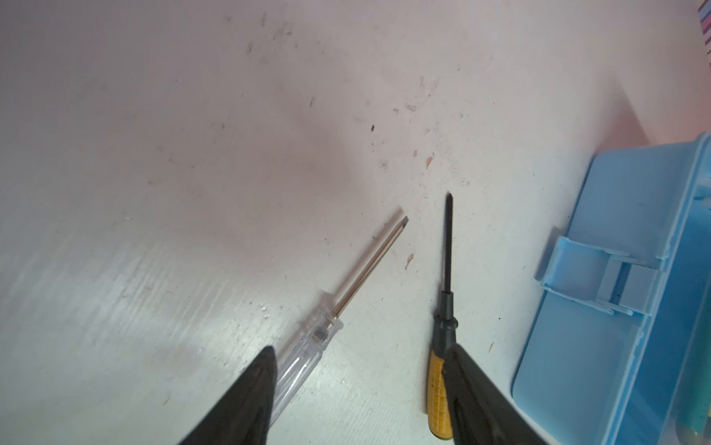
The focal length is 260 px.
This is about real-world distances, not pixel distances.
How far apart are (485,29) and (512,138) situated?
0.256ft

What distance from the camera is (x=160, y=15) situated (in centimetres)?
10.8

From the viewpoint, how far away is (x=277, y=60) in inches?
5.07

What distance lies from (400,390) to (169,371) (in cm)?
14.4

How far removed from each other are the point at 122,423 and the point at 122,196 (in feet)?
0.316

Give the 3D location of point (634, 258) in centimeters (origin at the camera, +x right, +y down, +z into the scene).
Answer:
(21.8, 2.6, 20.1)

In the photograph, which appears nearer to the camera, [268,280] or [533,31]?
[268,280]

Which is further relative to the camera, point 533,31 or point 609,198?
point 609,198

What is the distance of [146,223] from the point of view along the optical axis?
11.6 cm

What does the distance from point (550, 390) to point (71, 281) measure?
31.8 centimetres

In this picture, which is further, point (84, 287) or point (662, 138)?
point (662, 138)

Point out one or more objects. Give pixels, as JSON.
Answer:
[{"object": "clear tester screwdriver", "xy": [318, 332]}, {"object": "yellow-handled screwdriver", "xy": [440, 384]}]

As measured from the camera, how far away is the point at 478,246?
0.677ft

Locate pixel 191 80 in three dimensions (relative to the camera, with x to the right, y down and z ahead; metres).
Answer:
(-0.073, -0.059, 0.116)

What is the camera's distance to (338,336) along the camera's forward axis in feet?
0.537

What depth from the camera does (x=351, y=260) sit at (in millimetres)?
161

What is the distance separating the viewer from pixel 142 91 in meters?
0.109

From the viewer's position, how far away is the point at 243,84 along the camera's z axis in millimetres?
124
